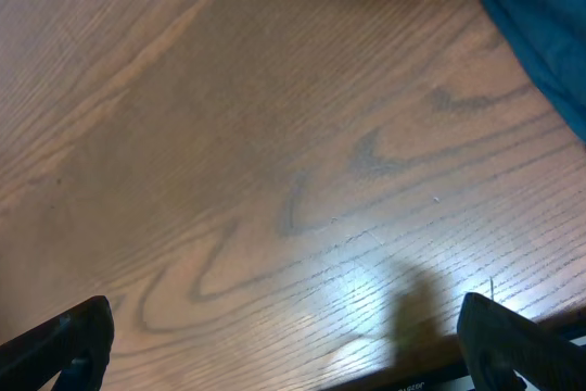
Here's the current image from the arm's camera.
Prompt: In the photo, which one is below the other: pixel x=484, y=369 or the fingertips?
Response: In the photo, pixel x=484, y=369 is below the fingertips.

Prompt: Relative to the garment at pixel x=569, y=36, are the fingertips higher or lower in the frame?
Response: In the frame, the fingertips appear lower than the garment at pixel x=569, y=36.

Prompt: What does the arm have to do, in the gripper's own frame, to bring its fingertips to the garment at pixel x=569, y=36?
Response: You'd move 7.5 inches right, 2.8 inches up and 7.2 inches forward.

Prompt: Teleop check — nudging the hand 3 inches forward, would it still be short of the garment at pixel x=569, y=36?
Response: Yep.

